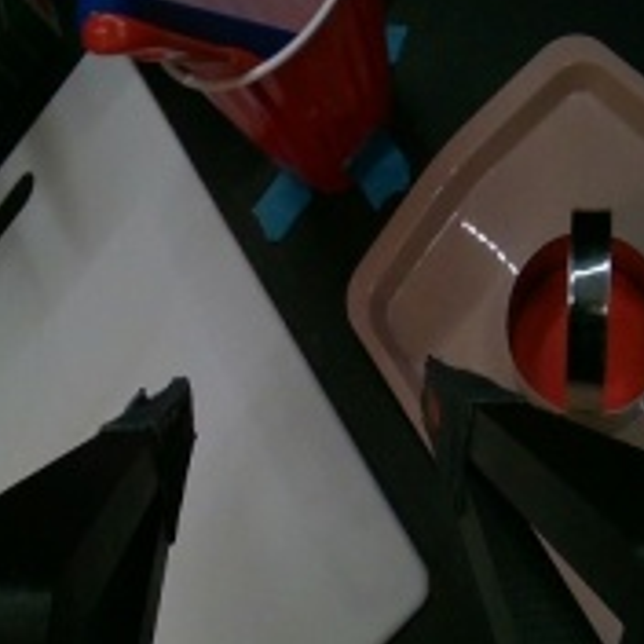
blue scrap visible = yes
